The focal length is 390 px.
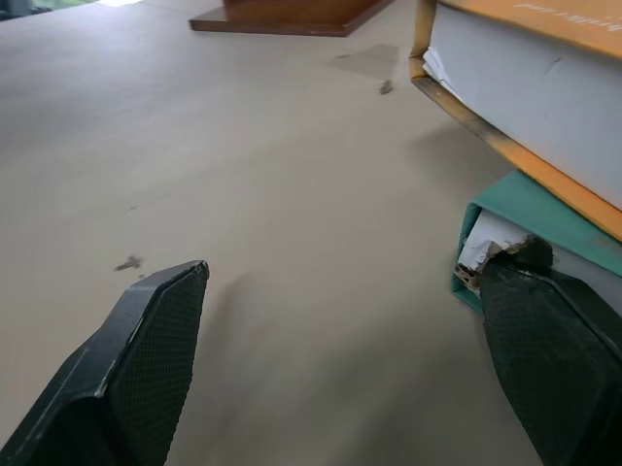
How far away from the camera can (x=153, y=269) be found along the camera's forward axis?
12.4cm

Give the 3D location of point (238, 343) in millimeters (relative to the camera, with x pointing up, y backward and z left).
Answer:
(-29, -101, 18)

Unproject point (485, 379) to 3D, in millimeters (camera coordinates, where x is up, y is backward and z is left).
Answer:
(-33, -86, -40)

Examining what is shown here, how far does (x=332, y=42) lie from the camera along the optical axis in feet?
0.929

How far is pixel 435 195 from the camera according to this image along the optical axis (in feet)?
0.434

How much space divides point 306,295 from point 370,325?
2.0cm

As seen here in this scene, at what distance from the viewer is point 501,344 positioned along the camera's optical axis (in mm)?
86

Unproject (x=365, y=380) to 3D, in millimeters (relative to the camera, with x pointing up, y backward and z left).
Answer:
(-34, -90, -14)

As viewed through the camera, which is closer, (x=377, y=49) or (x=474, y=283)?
(x=474, y=283)

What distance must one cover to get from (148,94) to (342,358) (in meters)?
0.218

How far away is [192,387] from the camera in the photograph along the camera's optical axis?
3.61 inches

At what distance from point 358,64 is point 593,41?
0.603ft

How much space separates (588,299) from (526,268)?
15mm

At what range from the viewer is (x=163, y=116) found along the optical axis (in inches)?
8.32

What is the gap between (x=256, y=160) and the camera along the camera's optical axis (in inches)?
6.51

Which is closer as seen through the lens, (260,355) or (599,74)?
(599,74)

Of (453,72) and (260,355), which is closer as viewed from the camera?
(260,355)

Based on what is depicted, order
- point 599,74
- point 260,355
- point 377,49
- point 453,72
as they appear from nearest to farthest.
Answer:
point 599,74
point 260,355
point 453,72
point 377,49

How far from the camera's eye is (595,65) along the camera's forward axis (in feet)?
0.256

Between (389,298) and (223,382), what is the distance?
1.91 inches

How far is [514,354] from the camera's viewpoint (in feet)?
0.261

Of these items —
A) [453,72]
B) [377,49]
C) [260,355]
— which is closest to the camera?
[260,355]

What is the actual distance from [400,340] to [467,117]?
0.233ft
